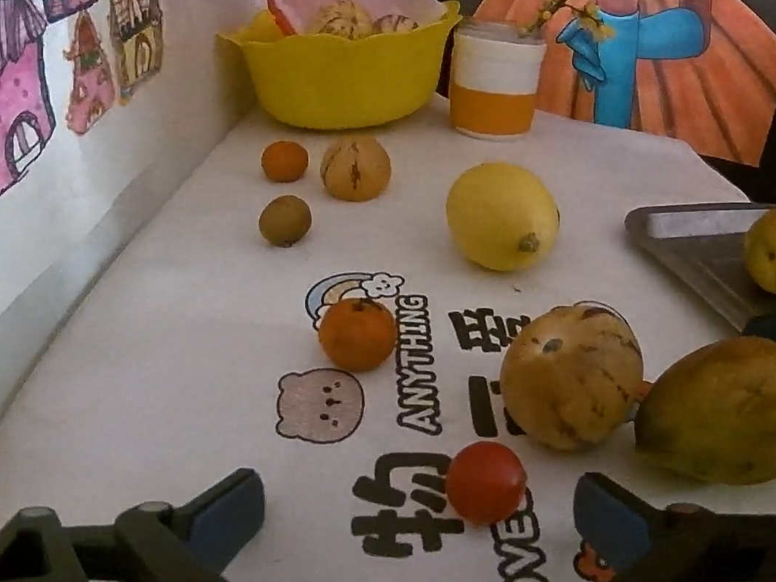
**Question:** Dragging a cursor across the photo from the left edge to the right edge, which would it pass first, the large yellow-green oval fruit at [733, 412] or the tan round fruit at [569, 379]?
**Answer:** the tan round fruit

**Question:** If a sorter got both items wrong, which would it have put in the 'large' bin: the orange-white cup at [496, 65] or the small red fruit at [485, 478]?
**Answer:** the small red fruit

**Question:** Which would be harder to squeeze onto a nearly full shelf, the small red fruit at [485, 478] or the tan round fruit at [569, 379]?
**Answer:** the tan round fruit

**Question:** If the image were rotated by two quarter turns, would the tan round fruit at [569, 379] sit on the left or right?
**Answer:** left

**Question:** If something is placed just right of the small red fruit at [485, 478] in the picture, is it on the side of the small red fruit at [485, 478] that faces the large yellow-green oval fruit at [733, 412]?
**Answer:** yes

